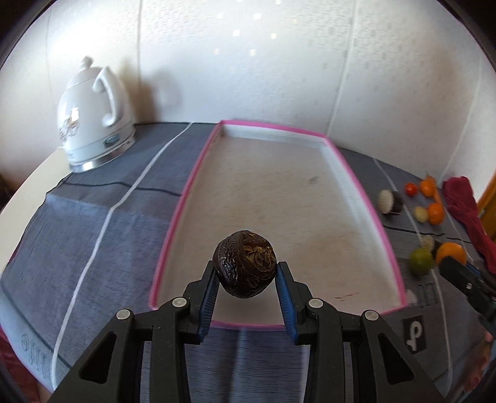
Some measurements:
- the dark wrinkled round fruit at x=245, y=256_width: 0.04 m
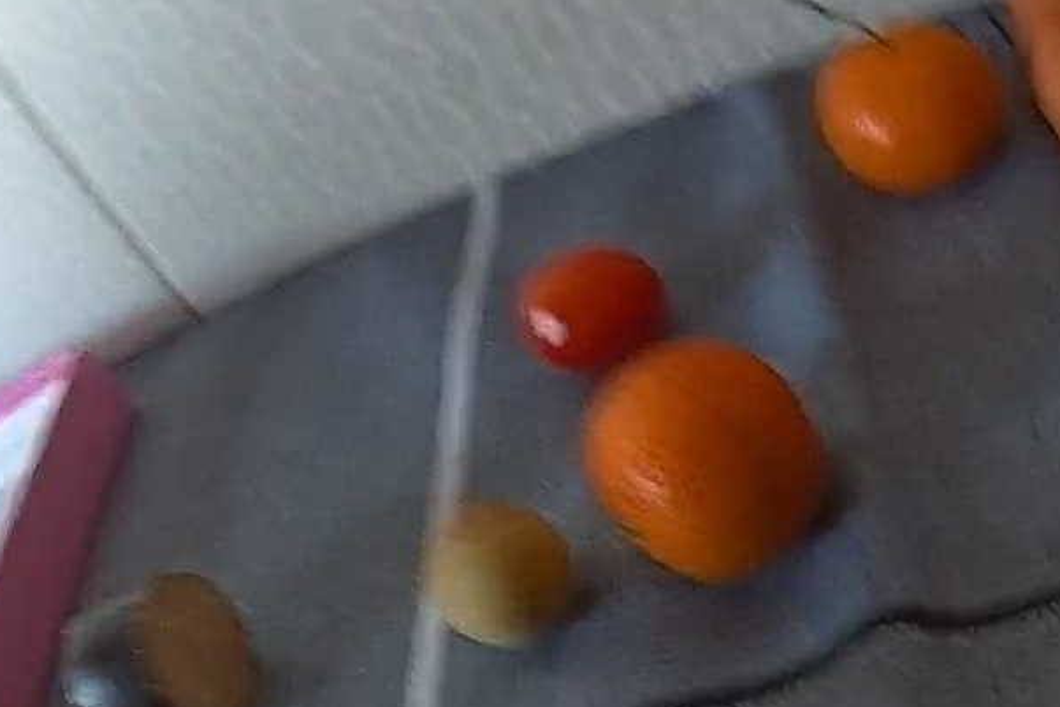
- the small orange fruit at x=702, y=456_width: 0.04 m
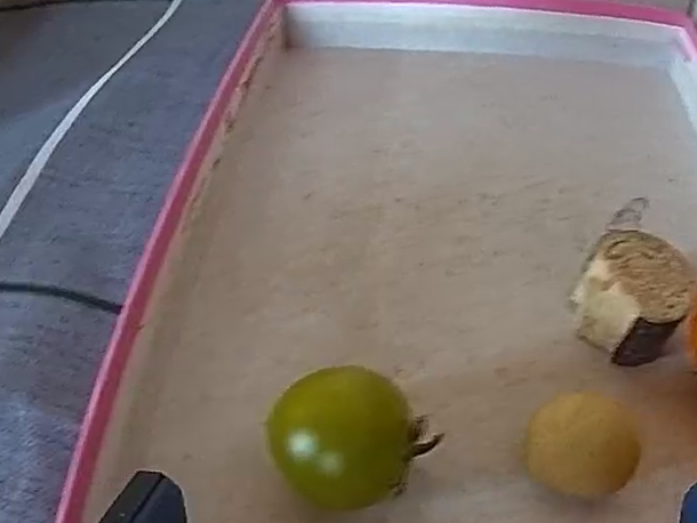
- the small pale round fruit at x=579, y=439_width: 0.03 m
